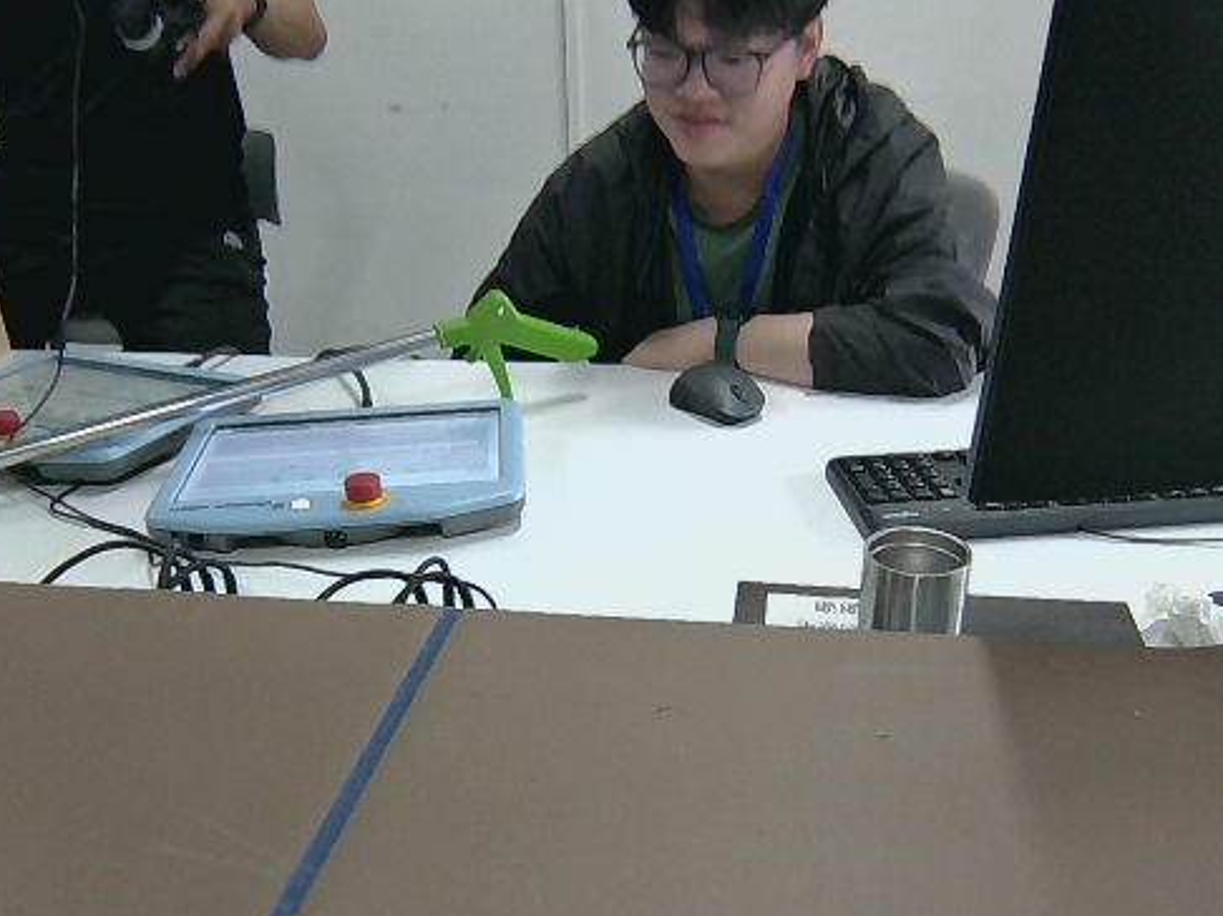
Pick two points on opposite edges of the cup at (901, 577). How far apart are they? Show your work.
Actual size ≈ 5.4 cm
Endpoints: (861, 574), (964, 584)
Size in the image = √((964 − 861)² + (584 − 574)²) = 103 px
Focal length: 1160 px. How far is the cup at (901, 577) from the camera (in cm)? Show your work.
Depth = focal length × actual size ÷ size in the image = 1160 × 5.4 ÷ 103 = 60.8 cm
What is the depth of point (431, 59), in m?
2.322
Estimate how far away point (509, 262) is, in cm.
128.2
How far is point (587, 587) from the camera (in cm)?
84.7
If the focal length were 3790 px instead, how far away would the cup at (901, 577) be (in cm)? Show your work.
Depth = focal length × actual size ÷ size in the image = 3790 × 5.4 ÷ 103 = 198.7 cm
